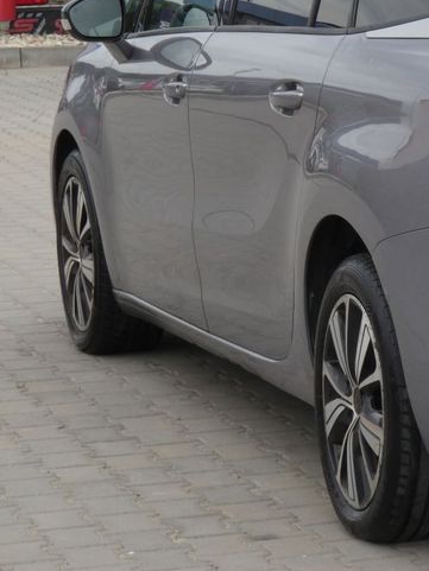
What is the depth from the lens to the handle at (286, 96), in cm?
673.8
